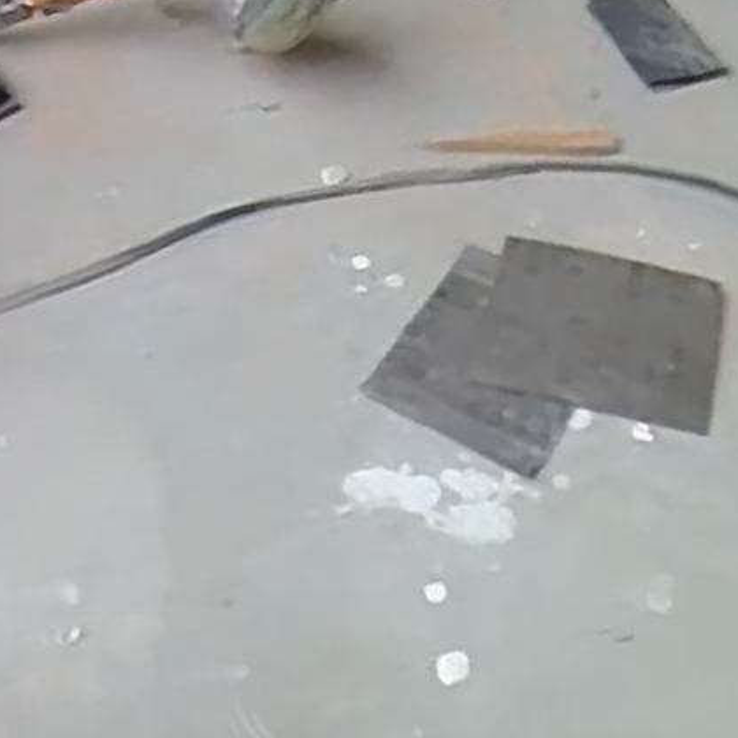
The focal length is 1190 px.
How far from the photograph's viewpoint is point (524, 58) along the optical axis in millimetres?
914

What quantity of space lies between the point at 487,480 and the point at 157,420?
0.633 ft

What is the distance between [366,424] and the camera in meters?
0.701

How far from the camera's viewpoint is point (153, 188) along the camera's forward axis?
2.633 ft

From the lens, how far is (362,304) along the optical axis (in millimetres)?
757

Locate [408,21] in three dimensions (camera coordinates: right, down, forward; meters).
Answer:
(0.032, -0.283, 0.951)

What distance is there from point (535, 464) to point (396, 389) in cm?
9.2

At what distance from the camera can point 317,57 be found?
2.987 ft

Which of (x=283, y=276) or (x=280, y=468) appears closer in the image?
(x=280, y=468)

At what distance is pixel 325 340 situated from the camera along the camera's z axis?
2.398 feet

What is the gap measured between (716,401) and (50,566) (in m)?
0.390

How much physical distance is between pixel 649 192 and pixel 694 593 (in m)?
0.301

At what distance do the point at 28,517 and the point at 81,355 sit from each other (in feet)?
0.361

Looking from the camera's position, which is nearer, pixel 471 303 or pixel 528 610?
pixel 528 610

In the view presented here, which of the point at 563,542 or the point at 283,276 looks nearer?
the point at 563,542

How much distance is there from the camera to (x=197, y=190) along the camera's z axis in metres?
0.797

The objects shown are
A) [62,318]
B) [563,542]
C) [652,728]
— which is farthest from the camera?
[62,318]

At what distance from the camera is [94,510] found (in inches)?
26.07

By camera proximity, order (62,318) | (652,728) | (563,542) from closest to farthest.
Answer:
(652,728) < (563,542) < (62,318)

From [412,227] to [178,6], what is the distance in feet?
0.963

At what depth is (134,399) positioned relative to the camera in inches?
27.81

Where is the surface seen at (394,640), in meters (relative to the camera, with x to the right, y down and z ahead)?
(0.012, 0.136, 0.624)

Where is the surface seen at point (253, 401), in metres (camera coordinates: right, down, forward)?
(-0.068, 0.018, 0.705)
